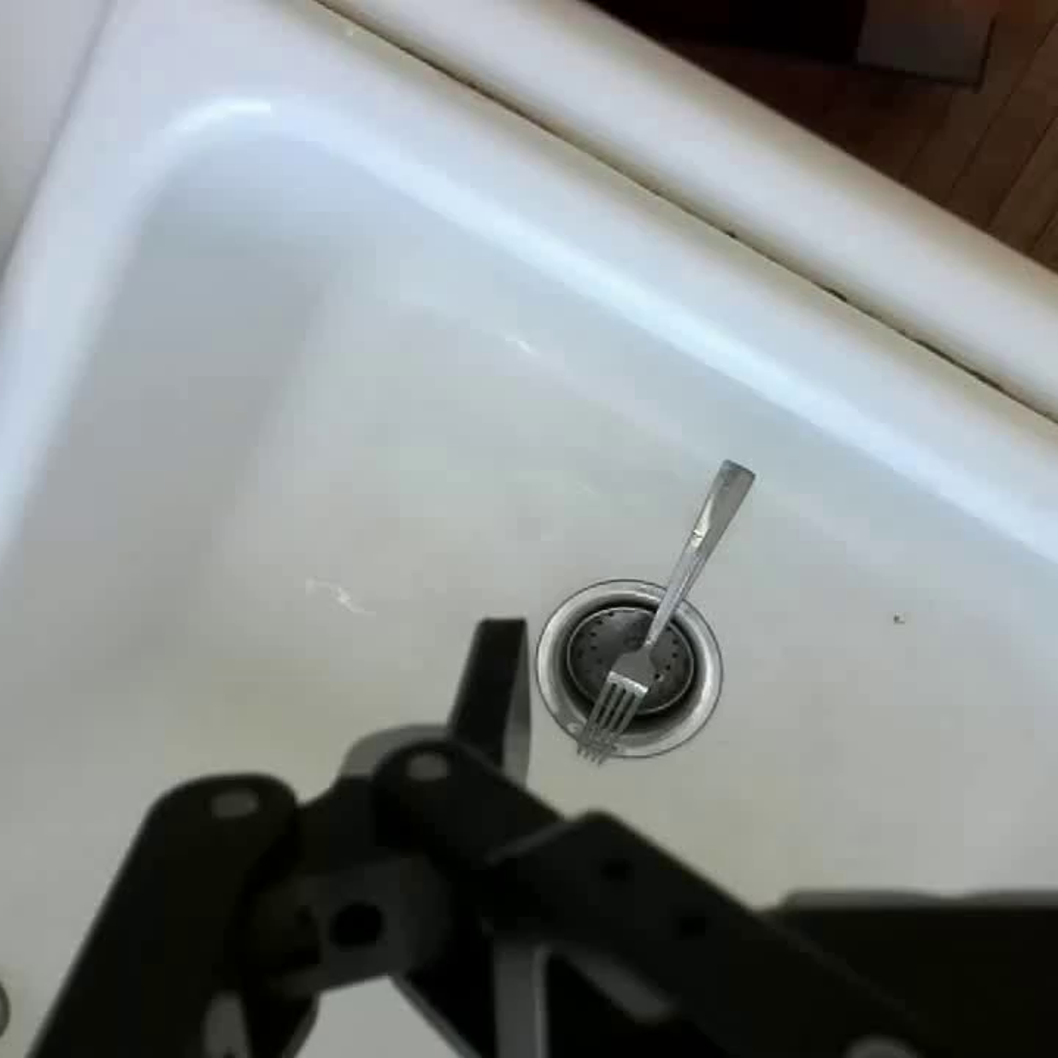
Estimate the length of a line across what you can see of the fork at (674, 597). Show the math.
Real span: about 20.6 cm
Edges: (588, 758), (745, 467)
Span in the image = sqrt((745 - 588)^2 + (758 - 467)^2) = 331 px
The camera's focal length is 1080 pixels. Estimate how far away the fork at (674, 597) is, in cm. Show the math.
Depth = focal length * real span / span in the image = 1080 * 20.6 / 331 = 67.2 cm
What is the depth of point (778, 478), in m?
0.607
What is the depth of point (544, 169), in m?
0.403
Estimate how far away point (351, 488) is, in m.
0.639
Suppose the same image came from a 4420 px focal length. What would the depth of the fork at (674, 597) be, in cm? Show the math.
Depth = focal length * real span / span in the image = 4420 * 20.6 / 331 = 275.1 cm
